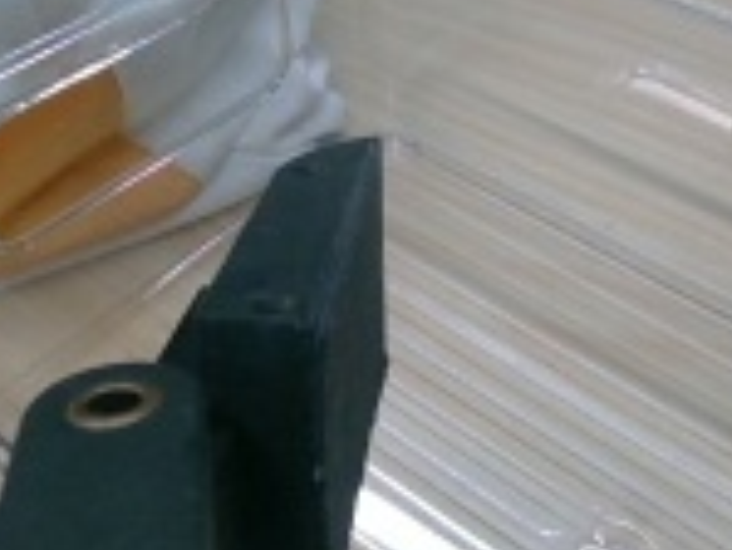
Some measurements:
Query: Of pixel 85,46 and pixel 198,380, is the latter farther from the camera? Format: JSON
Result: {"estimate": false}
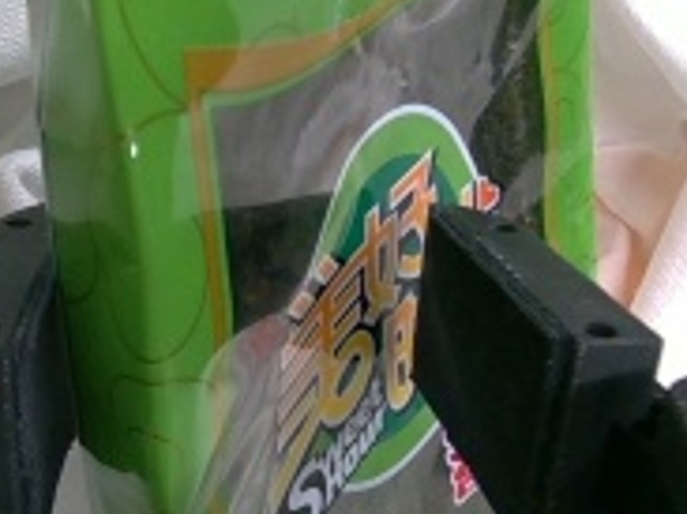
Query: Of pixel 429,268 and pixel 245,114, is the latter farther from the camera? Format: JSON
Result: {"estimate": false}
